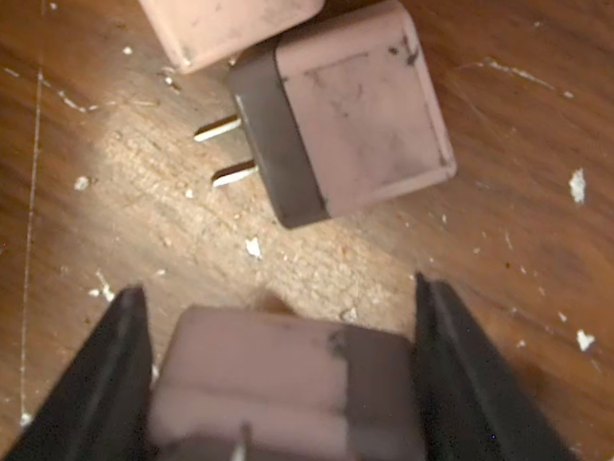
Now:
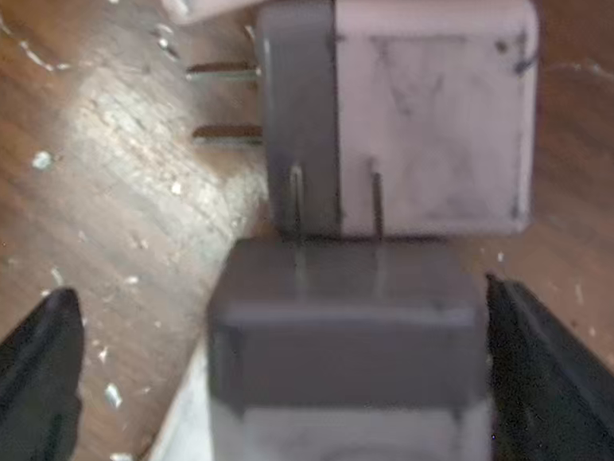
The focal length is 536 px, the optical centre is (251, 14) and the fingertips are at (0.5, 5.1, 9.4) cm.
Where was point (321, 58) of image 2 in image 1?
[276, 95]
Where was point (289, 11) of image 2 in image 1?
[248, 69]
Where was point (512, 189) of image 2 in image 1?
[435, 144]
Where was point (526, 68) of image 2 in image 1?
[415, 60]
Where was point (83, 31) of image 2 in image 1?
[106, 78]
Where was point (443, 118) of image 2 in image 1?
[371, 112]
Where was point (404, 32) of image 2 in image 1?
[325, 61]
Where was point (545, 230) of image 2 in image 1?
[475, 193]
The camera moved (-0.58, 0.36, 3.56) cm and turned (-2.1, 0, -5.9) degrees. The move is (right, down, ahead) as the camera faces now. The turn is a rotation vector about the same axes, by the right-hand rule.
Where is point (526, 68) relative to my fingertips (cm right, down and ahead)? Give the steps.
Same point in image 1: (415, 60)
Lens distortion: small
With the camera's turn undone = (415, 60) rotated by (2.1, 0, 5.9) degrees = (410, 57)
Disparity in x = 410 - 526 = -116 px
Pixels from centre = 410 - 251 = 159 px
Depth = (focal length * move right - pixels from centre * move ahead) / disparity = (536 * (-0.58) - 159 * 3.56) / (-116) = (-310.88 - 566.04) / (-116) = -876.92 / (-116) = 7.6 cm
Right of the camera = (x - centre x) * depth / focal length = (526 - 251) * 7.6 / 536 = 3.9 cm
Down from the camera = (y - centre y) * depth / focal length = (68 - 14) * 7.6 / 536 = 0.8 cm
Offset = (right, down, depth) - fingertips = (3.9, 0.8, 7.6) - (0.5, 5.1, 9.4) = (3.4, -4.3, -1.8) cm
Would the fingertips close on that exact spot? no
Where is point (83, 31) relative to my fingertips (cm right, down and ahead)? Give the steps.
Same point in image 1: (106, 78)
Lens distortion: small
With the camera's turn undone = (106, 78) rotated by (2.1, 0, 5.9) degrees = (102, 43)
Disparity in x = 102 - 83 = 19 px
Pixels from centre = 102 - 251 = -149 px
Depth = (focal length * move right - pixels from centre * move ahead) / disparity = (536 * (-0.58) - (-149) * 3.56) / 19 = (-310.88 - (-530.44)) / 19 = 219.56 / 19 = 11.6 cm
Right of the camera = (x - centre x) * depth / focal length = (83 - 251) * 11.6 / 536 = -3.6 cm
Down from the camera = (y - centre y) * depth / focal length = (31 - 14) * 11.6 / 536 = 0.4 cm
Offset = (right, down, depth) - fingertips = (-3.6, 0.4, 11.6) - (0.5, 5.1, 9.4) = (-4.1, -4.7, 2.2) cm
Would the fingertips close on that exact spot? no
